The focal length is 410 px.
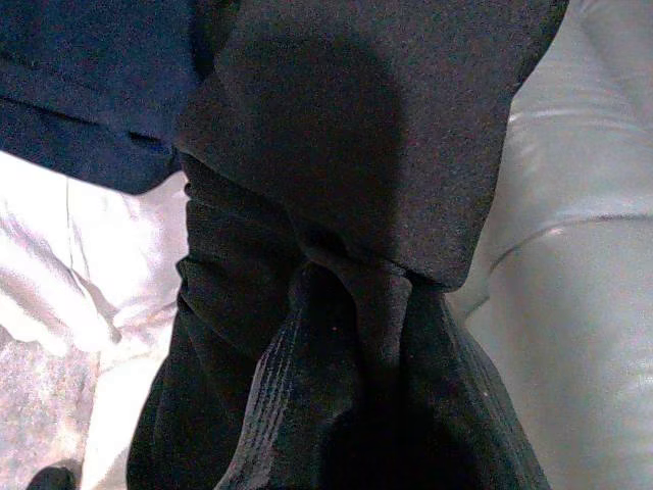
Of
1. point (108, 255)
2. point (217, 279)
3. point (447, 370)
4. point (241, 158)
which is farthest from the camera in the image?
point (108, 255)

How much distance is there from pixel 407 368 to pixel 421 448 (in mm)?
11

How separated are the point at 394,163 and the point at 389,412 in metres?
0.040

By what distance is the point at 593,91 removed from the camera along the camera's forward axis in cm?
53.1

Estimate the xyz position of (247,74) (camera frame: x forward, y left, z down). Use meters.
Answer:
(0.082, 0.016, -0.034)

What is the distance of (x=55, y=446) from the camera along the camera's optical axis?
2.103ft

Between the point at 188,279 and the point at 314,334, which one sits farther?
the point at 188,279

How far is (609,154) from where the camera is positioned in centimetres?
47.6

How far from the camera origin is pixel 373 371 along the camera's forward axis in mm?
64

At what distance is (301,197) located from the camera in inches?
2.98

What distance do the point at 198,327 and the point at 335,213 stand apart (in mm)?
69

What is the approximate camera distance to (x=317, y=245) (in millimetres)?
71

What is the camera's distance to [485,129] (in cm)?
7.3

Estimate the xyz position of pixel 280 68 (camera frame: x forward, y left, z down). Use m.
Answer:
(0.079, 0.009, -0.033)

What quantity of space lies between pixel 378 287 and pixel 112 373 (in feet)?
2.527

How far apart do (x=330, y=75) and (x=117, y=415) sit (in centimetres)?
75.8

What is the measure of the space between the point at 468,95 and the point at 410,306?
0.039m

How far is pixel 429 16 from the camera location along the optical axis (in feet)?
0.241

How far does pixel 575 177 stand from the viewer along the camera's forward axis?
46.1 centimetres

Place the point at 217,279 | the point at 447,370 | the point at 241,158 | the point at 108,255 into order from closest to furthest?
the point at 447,370
the point at 241,158
the point at 217,279
the point at 108,255

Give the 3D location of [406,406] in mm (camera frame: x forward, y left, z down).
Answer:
(61, -12, 25)

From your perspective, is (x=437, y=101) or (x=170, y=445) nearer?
(x=437, y=101)

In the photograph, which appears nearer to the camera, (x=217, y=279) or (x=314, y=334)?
(x=314, y=334)
